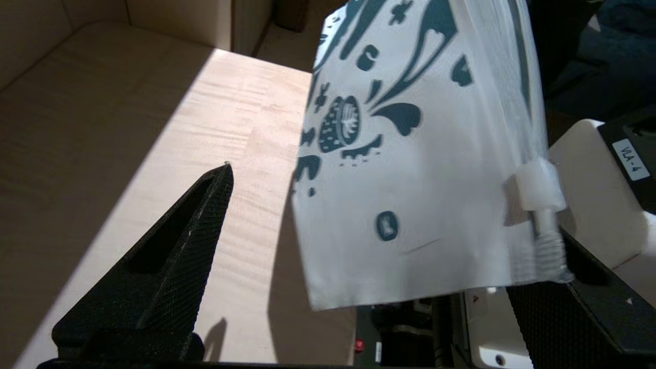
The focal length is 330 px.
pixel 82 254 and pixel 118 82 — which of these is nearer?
pixel 82 254

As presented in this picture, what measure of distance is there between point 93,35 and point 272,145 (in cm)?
26.0

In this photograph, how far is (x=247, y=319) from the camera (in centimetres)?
24.2

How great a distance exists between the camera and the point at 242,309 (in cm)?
24.5

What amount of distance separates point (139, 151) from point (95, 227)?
3.27 inches

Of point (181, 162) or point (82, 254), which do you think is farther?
point (181, 162)

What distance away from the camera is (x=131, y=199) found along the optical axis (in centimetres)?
27.6

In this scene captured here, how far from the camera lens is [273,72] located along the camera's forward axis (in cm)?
42.6

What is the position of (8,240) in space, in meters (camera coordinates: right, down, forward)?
(-0.230, 0.037, 0.236)

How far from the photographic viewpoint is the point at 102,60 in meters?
0.368

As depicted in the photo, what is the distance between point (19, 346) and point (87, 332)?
21.0 cm

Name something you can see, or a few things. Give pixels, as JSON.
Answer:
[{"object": "zip slider", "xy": [536, 192]}]

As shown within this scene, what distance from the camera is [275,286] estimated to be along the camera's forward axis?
10.31 inches

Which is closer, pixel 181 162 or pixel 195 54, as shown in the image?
pixel 181 162

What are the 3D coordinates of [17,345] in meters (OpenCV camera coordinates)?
(-0.191, 0.096, 0.202)

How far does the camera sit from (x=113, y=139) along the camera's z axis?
30.9 cm

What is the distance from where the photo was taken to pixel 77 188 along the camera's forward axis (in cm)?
27.1

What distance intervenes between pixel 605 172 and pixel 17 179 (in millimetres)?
476
